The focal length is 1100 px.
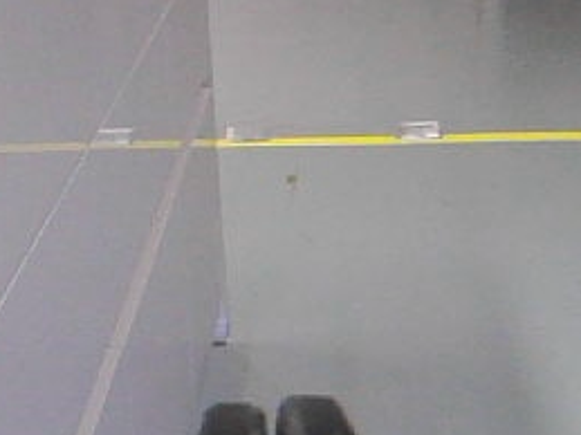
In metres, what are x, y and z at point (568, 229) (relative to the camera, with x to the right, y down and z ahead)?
(0.546, 0.024, 2.192)

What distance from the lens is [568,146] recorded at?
102.74 inches

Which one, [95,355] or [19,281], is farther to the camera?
[95,355]

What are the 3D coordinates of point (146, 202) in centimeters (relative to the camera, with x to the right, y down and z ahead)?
(-15.4, -1.6, 118.1)

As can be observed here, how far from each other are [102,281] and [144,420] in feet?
0.89

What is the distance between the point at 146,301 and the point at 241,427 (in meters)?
1.09

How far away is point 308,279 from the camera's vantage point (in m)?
2.05

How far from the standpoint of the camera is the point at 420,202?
2.33 metres

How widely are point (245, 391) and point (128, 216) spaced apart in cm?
67.3

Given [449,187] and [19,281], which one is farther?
[449,187]

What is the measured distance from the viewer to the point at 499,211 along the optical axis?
89.72 inches

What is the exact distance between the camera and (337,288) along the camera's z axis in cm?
200.8

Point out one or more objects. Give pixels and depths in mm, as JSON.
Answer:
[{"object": "grey drawer fronts", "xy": [23, 243], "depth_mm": 765}]

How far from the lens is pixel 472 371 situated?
5.709 feet

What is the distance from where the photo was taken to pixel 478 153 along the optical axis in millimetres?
2562

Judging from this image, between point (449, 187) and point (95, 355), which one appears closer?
point (95, 355)

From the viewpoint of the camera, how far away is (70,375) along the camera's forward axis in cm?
88.9

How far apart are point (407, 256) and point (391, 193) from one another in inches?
11.68
